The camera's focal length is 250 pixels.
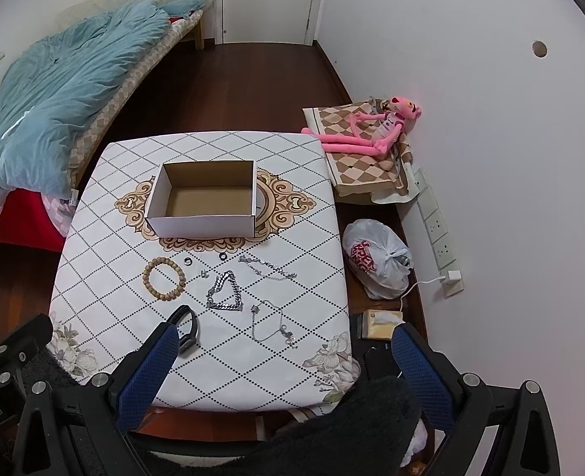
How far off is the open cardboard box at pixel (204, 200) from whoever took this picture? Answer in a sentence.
The open cardboard box at pixel (204, 200) lies at roughly 46.7 cm from the camera.
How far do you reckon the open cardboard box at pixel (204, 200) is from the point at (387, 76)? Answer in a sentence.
The straight-line distance between the open cardboard box at pixel (204, 200) and the point at (387, 76) is 100.4 cm.
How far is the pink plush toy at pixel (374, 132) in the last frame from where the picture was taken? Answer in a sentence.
From where the picture was taken, the pink plush toy at pixel (374, 132) in the last frame is about 89.2 cm away.
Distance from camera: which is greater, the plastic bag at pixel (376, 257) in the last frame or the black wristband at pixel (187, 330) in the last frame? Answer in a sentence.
For the plastic bag at pixel (376, 257) in the last frame versus the black wristband at pixel (187, 330) in the last frame, the deeper object is the plastic bag.
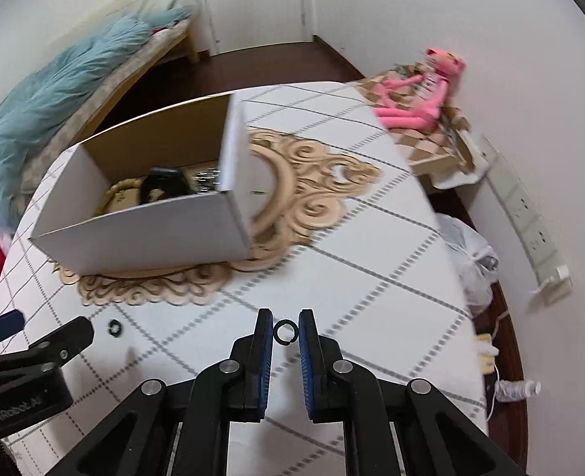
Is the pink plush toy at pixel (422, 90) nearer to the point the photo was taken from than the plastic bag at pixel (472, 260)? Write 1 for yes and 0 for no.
0
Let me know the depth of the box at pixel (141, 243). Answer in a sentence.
Seen from the camera, the box at pixel (141, 243) lies at a depth of 14.6 cm.
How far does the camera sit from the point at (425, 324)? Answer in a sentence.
Relative to the camera, the point at (425, 324) sits at a depth of 14.6 cm.
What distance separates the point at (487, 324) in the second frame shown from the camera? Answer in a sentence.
From where the picture was taken, the point at (487, 324) in the second frame shown is about 51.1 cm away.
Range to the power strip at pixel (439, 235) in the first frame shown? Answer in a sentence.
The distance from the camera to the power strip at pixel (439, 235) in the first frame shown is 72.2 cm.
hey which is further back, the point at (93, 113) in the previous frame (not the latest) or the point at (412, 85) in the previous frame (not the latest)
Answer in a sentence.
Of the point at (93, 113) in the previous frame (not the latest) and the point at (412, 85) in the previous frame (not the latest), the one sitting further away is the point at (412, 85) in the previous frame (not the latest).
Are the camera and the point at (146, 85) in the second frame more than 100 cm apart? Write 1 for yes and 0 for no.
1
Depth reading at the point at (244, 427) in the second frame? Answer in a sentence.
Measured from the camera, the point at (244, 427) in the second frame is 11.8 cm away.
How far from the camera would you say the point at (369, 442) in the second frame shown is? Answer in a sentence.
Judging by eye, the point at (369, 442) in the second frame shown is 4.1 cm from the camera.
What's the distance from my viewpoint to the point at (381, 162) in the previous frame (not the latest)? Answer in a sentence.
The depth of the point at (381, 162) in the previous frame (not the latest) is 93.3 cm.
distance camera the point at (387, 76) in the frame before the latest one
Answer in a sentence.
Seen from the camera, the point at (387, 76) in the frame before the latest one lies at a depth of 93.1 cm.
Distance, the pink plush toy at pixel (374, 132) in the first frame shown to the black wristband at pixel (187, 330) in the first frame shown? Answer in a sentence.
The straight-line distance between the pink plush toy at pixel (374, 132) in the first frame shown and the black wristband at pixel (187, 330) in the first frame shown is 90.6 cm.
